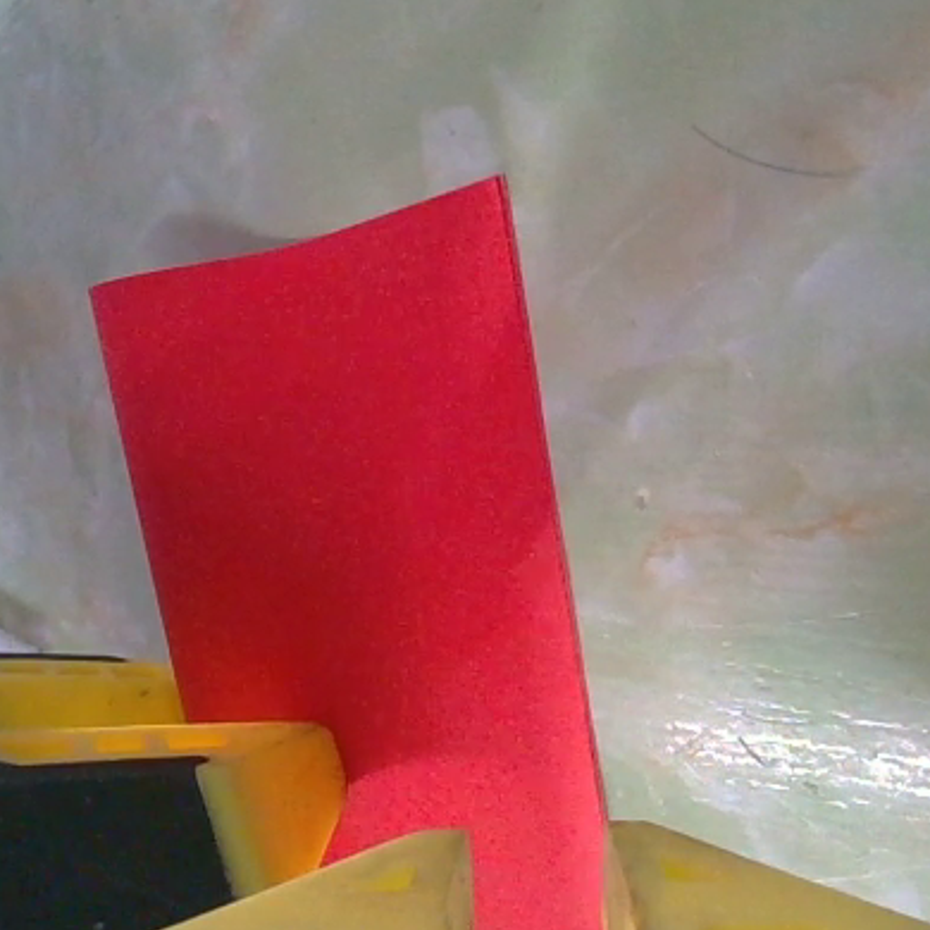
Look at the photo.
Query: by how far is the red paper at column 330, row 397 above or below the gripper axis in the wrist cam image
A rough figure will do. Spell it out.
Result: Up: twenty-three millimetres.
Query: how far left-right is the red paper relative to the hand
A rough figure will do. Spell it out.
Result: Left: thirty-four millimetres.
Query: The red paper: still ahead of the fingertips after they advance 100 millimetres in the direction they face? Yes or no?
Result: No.
